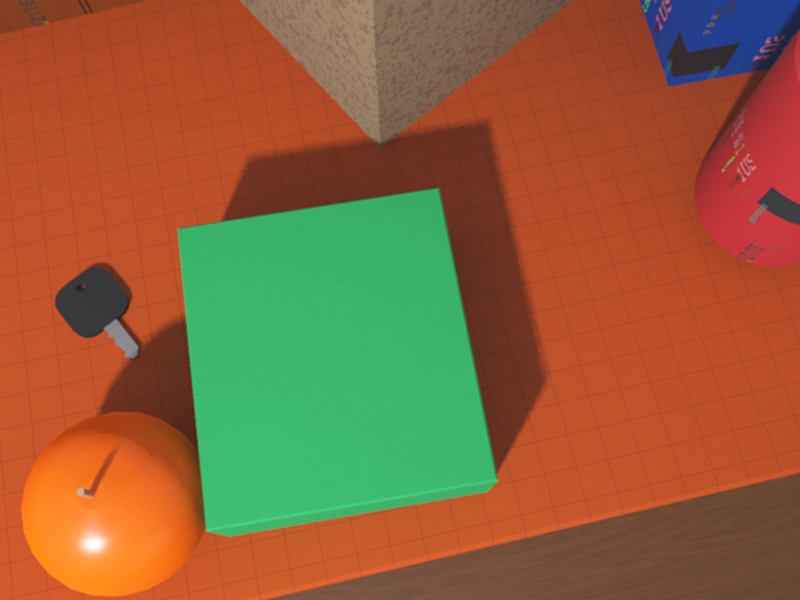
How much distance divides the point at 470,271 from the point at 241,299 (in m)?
0.107

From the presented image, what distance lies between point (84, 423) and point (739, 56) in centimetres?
32.7

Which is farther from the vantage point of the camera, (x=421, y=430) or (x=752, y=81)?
(x=752, y=81)

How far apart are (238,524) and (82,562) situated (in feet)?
0.176

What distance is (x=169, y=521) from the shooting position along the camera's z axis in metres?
0.301

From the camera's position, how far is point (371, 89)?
0.360 metres

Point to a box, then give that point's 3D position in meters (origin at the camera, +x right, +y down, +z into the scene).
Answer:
(331, 364), at (-0.026, 0.025, 0.325)

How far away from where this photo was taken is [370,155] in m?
0.402

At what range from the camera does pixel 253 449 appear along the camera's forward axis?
31.6cm

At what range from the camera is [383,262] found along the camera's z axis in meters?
0.338

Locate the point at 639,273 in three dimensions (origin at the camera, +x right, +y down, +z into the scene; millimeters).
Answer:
(107, -12, 384)

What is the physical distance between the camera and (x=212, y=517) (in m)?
0.308

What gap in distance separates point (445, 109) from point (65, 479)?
235mm

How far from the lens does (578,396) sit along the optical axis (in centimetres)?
36.7

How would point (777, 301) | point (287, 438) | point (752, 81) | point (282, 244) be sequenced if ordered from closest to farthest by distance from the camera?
point (287, 438) → point (282, 244) → point (777, 301) → point (752, 81)

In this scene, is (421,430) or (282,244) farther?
(282,244)

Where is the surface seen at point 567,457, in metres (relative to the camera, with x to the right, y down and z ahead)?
(0.070, 0.066, 0.359)

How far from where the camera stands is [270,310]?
1.089ft
